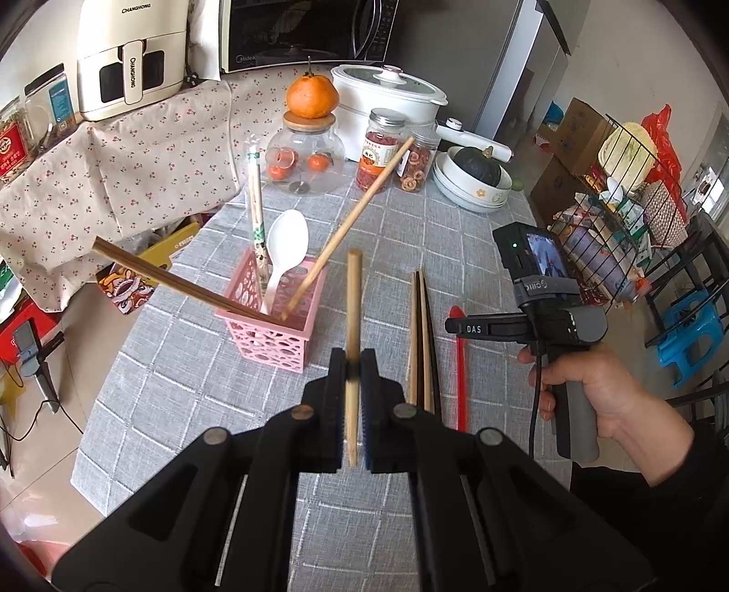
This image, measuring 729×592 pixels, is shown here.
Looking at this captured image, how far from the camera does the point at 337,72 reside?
0.416m

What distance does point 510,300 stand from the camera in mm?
397

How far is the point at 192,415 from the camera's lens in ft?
0.753

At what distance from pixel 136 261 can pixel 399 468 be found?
17.1 centimetres

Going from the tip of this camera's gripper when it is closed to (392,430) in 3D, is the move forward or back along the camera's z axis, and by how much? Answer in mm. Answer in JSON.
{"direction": "back", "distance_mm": 57}

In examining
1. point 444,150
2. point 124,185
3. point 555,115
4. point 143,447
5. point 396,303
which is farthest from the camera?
point 555,115

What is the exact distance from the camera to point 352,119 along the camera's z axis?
1.459ft

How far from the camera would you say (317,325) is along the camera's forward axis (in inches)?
12.55

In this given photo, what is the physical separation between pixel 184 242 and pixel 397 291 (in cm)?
48.1

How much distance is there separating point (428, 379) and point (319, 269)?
0.564 feet

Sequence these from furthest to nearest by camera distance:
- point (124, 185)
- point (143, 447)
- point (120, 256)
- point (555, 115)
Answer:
1. point (555, 115)
2. point (124, 185)
3. point (143, 447)
4. point (120, 256)

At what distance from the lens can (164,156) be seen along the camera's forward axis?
429 mm

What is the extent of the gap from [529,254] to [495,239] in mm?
38

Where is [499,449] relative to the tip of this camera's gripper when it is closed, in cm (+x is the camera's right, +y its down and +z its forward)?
(3.9, 0.8, -7.4)

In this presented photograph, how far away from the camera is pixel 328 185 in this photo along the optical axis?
45.8 cm

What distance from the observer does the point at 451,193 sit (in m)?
0.491

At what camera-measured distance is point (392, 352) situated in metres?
0.315

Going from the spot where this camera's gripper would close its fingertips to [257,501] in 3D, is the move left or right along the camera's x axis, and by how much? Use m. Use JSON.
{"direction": "left", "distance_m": 0.020}

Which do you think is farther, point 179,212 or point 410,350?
point 179,212

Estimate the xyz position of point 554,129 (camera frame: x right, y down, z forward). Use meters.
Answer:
(1.882, -1.464, 1.785)

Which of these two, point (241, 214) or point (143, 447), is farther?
point (241, 214)

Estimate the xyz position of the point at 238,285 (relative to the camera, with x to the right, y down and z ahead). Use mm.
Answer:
(-95, -1, 223)

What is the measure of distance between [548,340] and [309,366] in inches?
9.07

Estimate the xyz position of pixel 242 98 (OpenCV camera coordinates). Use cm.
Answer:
(-22.8, -39.1, 45.3)

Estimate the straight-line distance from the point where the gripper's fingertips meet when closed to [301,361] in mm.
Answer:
137

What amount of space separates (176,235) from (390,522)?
62.8 centimetres

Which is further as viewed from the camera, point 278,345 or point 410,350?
point 410,350
